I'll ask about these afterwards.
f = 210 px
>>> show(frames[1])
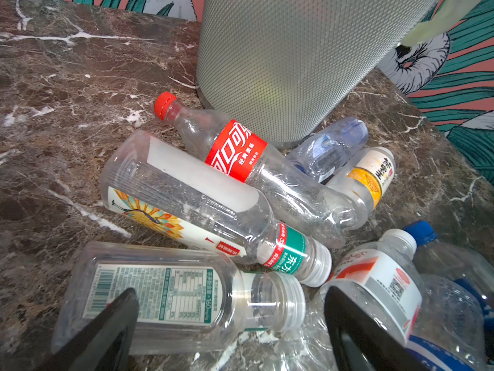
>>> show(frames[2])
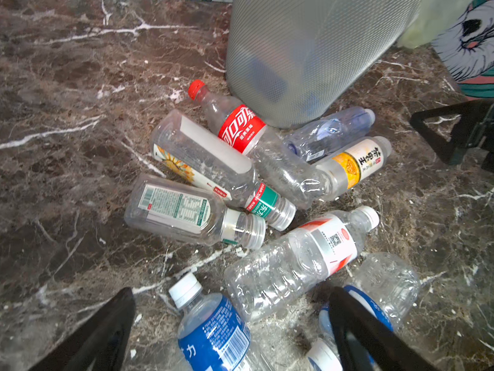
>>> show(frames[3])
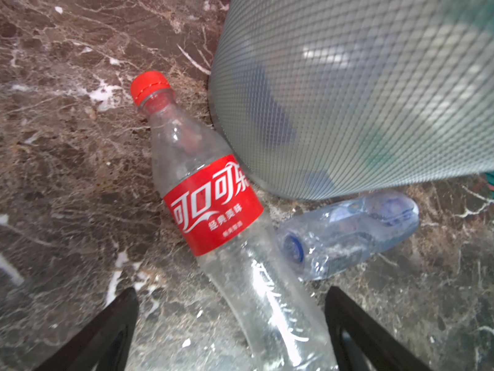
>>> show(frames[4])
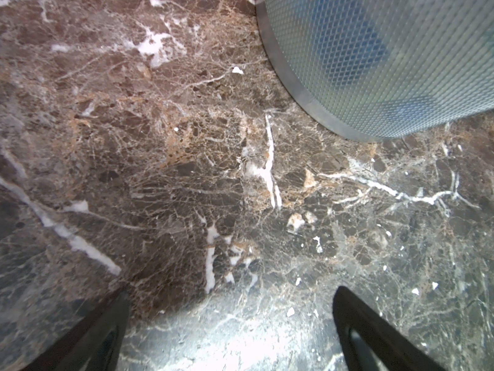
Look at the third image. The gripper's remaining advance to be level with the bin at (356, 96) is 4.7 cm.
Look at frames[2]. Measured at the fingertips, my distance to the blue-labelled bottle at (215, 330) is 13.0 cm.
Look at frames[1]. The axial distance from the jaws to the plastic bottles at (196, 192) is 8.1 cm.
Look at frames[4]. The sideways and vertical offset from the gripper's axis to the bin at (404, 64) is 10.5 cm right and 8.9 cm up.
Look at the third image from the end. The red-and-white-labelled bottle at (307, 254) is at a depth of 23.9 cm.
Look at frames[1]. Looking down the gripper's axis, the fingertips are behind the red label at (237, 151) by 13.5 cm.
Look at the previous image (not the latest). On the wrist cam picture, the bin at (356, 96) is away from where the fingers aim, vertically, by 7.6 cm up.
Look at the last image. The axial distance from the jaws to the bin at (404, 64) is 7.5 cm.
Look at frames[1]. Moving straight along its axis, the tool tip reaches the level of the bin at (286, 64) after 17.5 cm.
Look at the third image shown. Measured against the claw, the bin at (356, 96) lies right.
